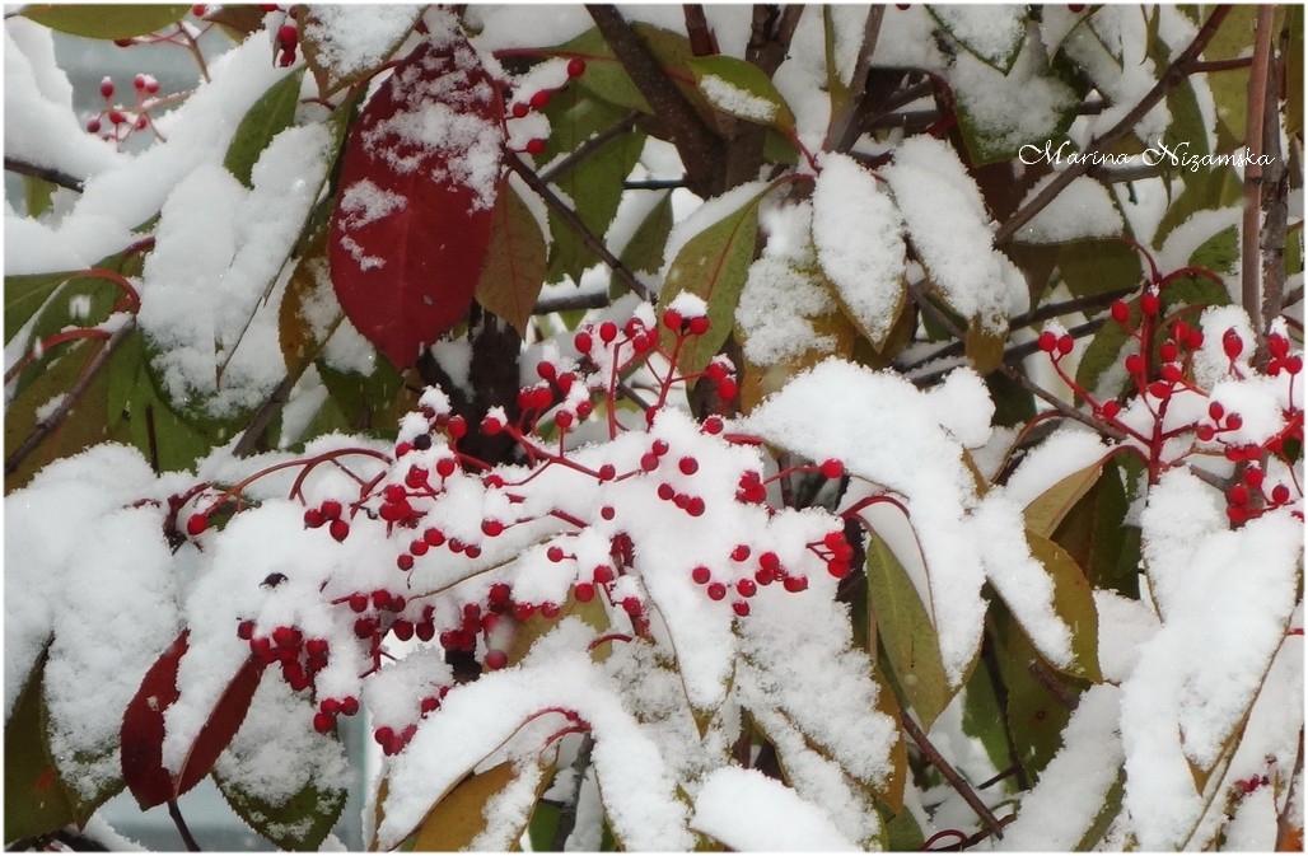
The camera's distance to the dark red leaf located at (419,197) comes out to 602 mm.
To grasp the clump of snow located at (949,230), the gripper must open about 25 mm.
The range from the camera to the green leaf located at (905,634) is 550 mm.
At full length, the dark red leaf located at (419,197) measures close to 103 mm.
